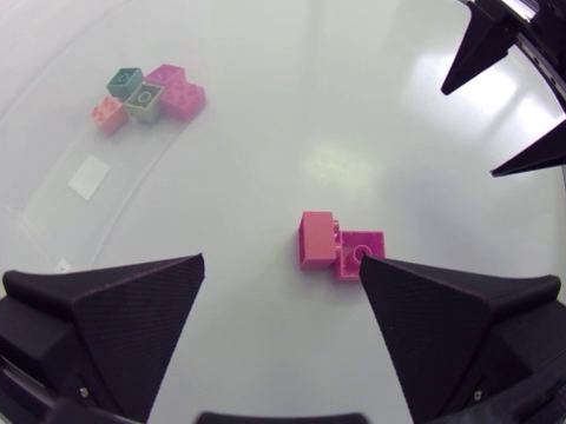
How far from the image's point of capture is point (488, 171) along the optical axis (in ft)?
0.757

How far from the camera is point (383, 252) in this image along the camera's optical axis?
17.8 cm

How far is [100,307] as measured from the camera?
47mm

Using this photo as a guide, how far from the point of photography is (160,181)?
210 mm

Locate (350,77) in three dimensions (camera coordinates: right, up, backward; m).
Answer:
(0.078, 0.153, -0.271)

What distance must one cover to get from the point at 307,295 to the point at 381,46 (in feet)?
1.107

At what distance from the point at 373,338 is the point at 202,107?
0.254 meters

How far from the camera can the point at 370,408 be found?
14.8cm

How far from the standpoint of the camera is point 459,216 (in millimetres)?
209

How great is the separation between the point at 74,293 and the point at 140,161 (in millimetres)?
205

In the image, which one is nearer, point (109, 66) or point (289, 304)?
point (289, 304)

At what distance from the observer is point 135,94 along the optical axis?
0.714 feet

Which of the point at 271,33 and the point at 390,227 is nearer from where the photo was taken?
the point at 390,227

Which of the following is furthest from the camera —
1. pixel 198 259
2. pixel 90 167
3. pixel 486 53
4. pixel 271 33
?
pixel 271 33

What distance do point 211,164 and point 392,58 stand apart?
10.88 inches

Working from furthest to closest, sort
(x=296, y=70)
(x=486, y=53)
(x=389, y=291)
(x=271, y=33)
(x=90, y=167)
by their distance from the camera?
(x=271, y=33) > (x=296, y=70) > (x=90, y=167) > (x=486, y=53) > (x=389, y=291)

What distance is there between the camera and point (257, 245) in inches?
7.64

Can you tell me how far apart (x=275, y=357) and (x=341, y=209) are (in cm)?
12.2

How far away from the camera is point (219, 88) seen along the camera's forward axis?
25.5cm

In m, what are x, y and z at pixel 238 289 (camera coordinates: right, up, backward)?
(-0.031, -0.055, -0.181)

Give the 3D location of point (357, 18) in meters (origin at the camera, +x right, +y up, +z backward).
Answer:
(0.123, 0.312, -0.338)

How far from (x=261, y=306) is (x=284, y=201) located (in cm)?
8.2

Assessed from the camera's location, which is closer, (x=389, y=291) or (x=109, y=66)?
(x=389, y=291)
